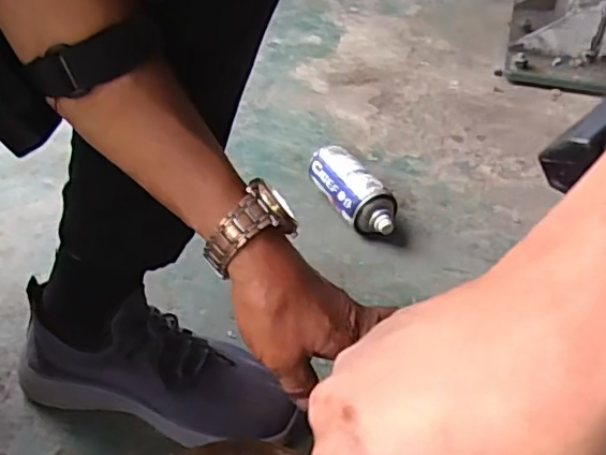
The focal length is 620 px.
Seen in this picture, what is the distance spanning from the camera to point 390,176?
91.2 cm

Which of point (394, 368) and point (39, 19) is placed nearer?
point (394, 368)

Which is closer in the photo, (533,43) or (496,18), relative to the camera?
(533,43)

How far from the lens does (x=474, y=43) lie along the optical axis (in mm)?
1363

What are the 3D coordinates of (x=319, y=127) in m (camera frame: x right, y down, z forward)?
(0.026, -0.166, 1.033)

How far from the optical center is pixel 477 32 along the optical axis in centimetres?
141.4

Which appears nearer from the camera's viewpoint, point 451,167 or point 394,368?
point 394,368

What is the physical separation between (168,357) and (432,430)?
384mm

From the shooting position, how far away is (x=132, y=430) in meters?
0.547

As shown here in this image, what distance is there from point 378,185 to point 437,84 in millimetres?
498

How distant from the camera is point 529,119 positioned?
3.549 feet

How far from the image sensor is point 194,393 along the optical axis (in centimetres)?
51.8

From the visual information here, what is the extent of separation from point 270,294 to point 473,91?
3.087 ft

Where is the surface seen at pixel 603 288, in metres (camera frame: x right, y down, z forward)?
(0.075, 0.015, 0.158)

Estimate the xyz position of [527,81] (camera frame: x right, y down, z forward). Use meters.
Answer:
(0.417, -0.273, 1.174)

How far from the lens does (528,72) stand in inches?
46.34

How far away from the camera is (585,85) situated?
1.166m

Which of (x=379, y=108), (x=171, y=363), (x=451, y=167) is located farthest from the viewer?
(x=379, y=108)

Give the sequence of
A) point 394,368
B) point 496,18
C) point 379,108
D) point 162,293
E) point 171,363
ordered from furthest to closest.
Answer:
point 496,18 → point 379,108 → point 162,293 → point 171,363 → point 394,368

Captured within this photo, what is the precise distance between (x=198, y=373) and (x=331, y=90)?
0.735 metres

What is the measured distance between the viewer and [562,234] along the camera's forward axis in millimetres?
175

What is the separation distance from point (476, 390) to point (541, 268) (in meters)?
0.038

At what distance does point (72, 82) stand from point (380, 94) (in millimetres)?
873
